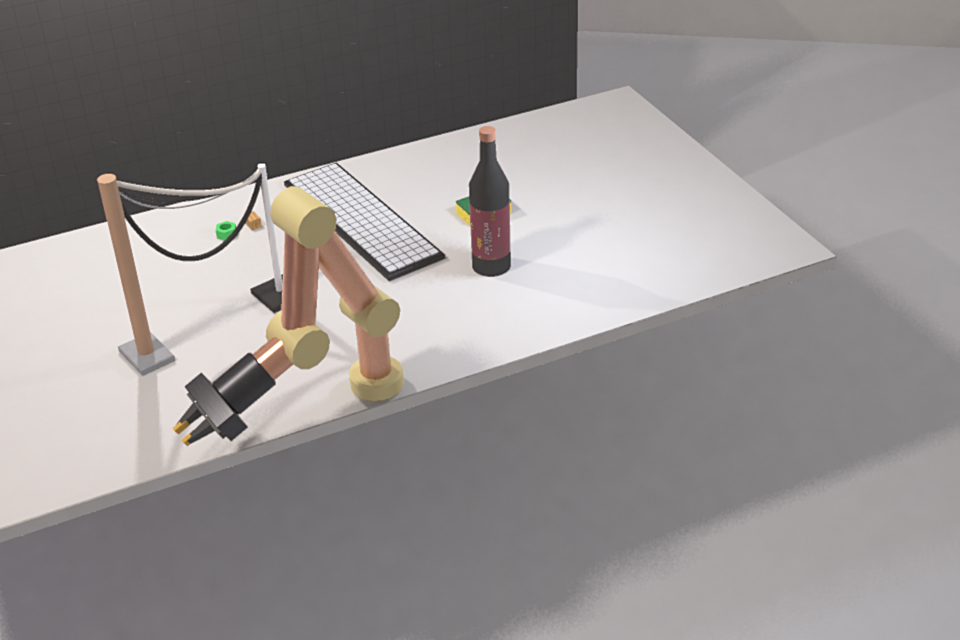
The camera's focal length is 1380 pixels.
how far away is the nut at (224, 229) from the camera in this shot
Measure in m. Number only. 2.80
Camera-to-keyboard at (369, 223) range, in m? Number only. 2.78
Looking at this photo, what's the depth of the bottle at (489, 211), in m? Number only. 2.56
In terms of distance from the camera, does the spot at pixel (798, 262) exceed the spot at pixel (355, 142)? No
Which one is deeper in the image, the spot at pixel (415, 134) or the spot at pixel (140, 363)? spot at pixel (415, 134)
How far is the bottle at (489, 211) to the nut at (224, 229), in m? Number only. 0.59
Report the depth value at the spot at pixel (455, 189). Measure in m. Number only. 2.91
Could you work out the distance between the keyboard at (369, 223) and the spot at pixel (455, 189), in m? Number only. 0.23
